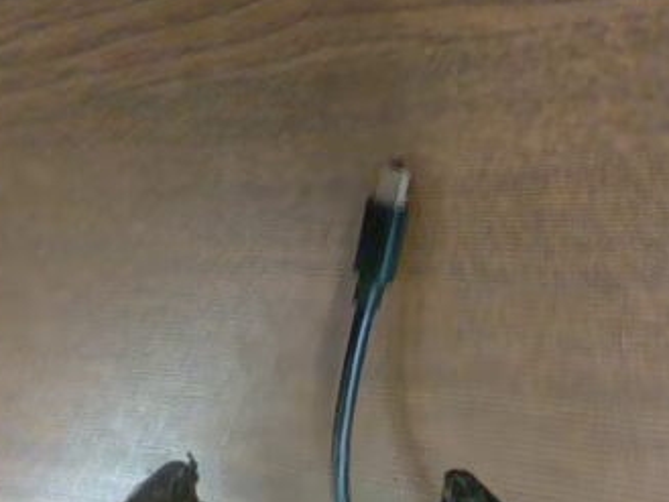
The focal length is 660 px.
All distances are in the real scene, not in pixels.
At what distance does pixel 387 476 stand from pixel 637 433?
65 mm

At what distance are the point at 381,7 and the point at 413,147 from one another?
0.101 feet

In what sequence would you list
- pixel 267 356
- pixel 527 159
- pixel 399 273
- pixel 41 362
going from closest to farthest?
pixel 527 159, pixel 399 273, pixel 267 356, pixel 41 362

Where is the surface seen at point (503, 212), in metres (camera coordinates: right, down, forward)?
(0.036, -0.008, 0.143)

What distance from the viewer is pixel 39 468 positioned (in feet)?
0.838

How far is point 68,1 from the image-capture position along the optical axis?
18.3 centimetres

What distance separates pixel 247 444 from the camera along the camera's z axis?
0.198 m

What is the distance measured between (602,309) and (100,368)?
16.0 centimetres

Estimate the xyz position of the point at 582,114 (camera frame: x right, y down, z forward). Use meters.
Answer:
(0.048, -0.027, 0.130)

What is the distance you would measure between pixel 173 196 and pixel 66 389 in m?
0.096

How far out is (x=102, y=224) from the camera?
0.659ft

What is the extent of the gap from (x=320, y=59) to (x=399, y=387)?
82 mm

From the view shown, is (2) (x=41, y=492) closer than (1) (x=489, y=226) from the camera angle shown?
No

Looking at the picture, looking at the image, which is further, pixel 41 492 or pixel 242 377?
pixel 41 492

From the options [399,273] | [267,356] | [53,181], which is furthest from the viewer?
[53,181]

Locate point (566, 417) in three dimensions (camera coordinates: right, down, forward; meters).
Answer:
(0.052, 0.037, 0.149)

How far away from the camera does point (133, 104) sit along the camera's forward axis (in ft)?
0.597

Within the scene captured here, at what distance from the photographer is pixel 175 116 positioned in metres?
0.176

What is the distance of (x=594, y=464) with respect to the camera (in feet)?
0.486

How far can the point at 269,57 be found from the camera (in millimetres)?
159

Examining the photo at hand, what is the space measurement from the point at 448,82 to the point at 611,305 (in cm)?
5.8

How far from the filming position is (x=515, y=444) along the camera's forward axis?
0.512 feet

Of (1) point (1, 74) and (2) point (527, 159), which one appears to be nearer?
(2) point (527, 159)
